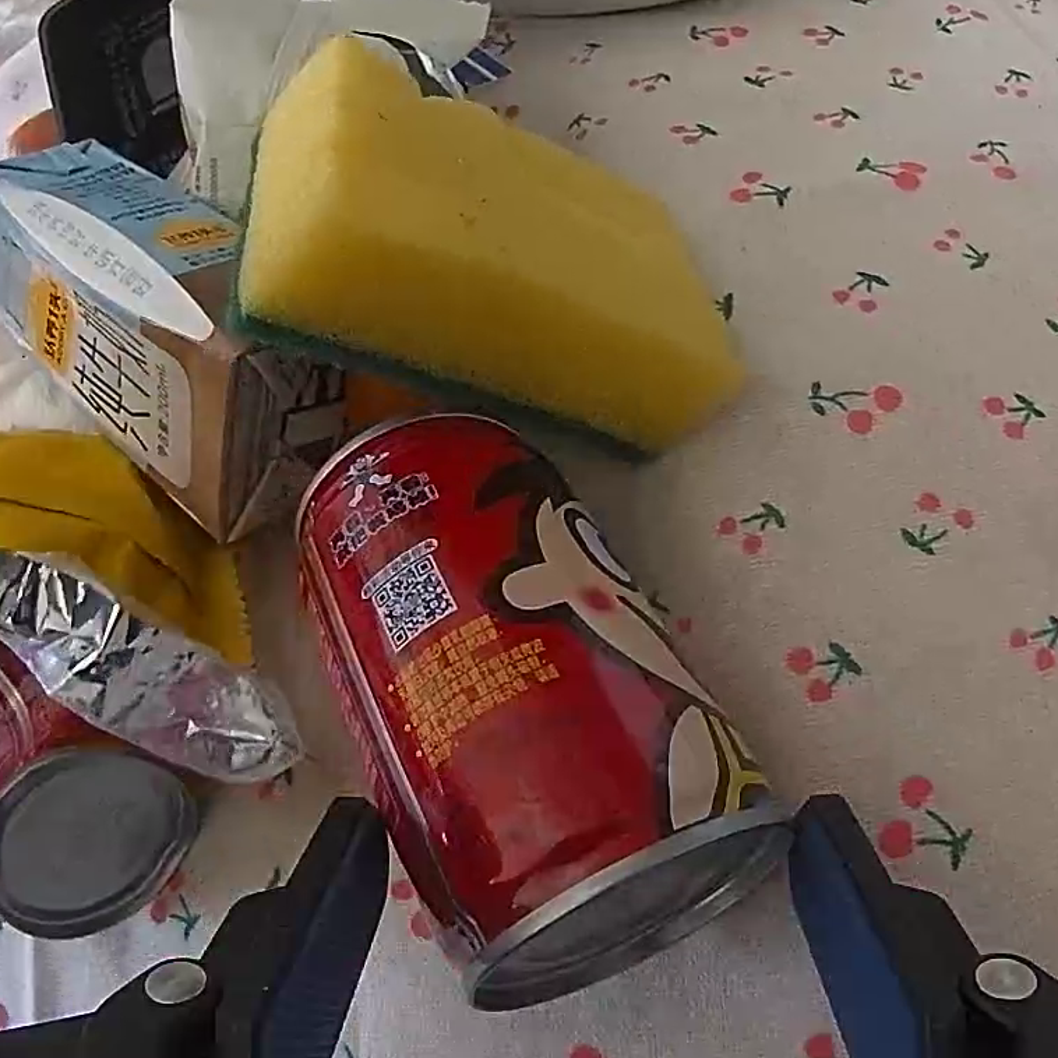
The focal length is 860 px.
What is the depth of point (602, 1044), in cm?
13.2
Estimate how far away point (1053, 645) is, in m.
0.132
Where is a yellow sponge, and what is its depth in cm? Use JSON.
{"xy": [419, 233], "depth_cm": 12.1}
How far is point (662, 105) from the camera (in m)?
0.213
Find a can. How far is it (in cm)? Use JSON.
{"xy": [574, 807], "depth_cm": 10.3}
